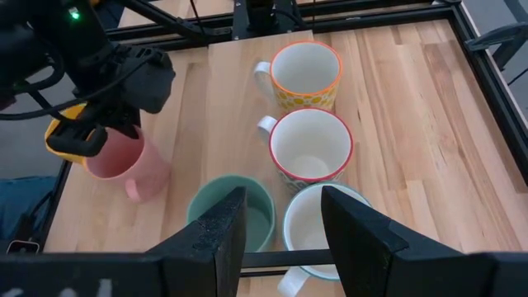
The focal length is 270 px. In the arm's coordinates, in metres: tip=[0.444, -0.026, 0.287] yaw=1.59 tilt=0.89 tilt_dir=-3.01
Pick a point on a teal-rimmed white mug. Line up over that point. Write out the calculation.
Teal-rimmed white mug: pixel (303, 227)
Spot straight below the gripper: (295, 245)
Error right in the image ≈ 0.006 m
Error up in the image ≈ 0.022 m
Image right, in the arm's axes = (cos(yaw), sin(yaw)) = (cos(1.59), sin(1.59)) = (-0.019, 1.000)
Image up, in the arm's axes = (-sin(yaw), cos(yaw)) = (-1.000, -0.019)
Move = error right × image right + error up × image up = 0.006 × (-0.019, 1.000) + 0.022 × (-1.000, -0.019) = (-0.022, 0.006) m
Target = tip + move = (0.444, -0.026) + (-0.022, 0.006) = (0.422, -0.020) m
Distance to move = √((-0.022)² + 0.006²) = 0.023 m
Lined up to begin with (within 0.02 m)? 0.023 ≥ 0.02, so no
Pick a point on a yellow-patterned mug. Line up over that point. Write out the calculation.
Yellow-patterned mug: pixel (298, 79)
Spot straight below the gripper: (295, 245)
Error right in the image ≈ 0.015 m
Error up in the image ≈ 0.224 m
Image right, in the arm's axes = (cos(yaw), sin(yaw)) = (cos(1.59), sin(1.59)) = (-0.019, 1.000)
Image up, in the arm's axes = (-sin(yaw), cos(yaw)) = (-1.000, -0.019)
Move = error right × image right + error up × image up = 0.015 × (-0.019, 1.000) + 0.224 × (-1.000, -0.019) = (-0.224, 0.011) m
Target = tip + move = (0.444, -0.026) + (-0.224, 0.011) = (0.220, -0.015) m
Distance to move = √((-0.224)² + 0.011²) = 0.224 m
Lined up to begin with (within 0.02 m)? 0.224 ≥ 0.02, so no
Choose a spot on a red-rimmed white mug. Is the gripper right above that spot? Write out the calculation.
Red-rimmed white mug: pixel (308, 137)
Spot straight below the gripper: (295, 245)
Error right in the image ≈ 0.023 m
Error up in the image ≈ 0.139 m
Image right, in the arm's axes = (cos(yaw), sin(yaw)) = (cos(1.59), sin(1.59)) = (-0.019, 1.000)
Image up, in the arm's axes = (-sin(yaw), cos(yaw)) = (-1.000, -0.019)
Move = error right × image right + error up × image up = 0.023 × (-0.019, 1.000) + 0.139 × (-1.000, -0.019) = (-0.139, 0.020) m
Target = tip + move = (0.444, -0.026) + (-0.139, 0.020) = (0.305, -0.006) m
Distance to move = √((-0.139)² + 0.020²) = 0.140 m
Lined up (within 0.02 m)? 0.140 ≥ 0.02, so no
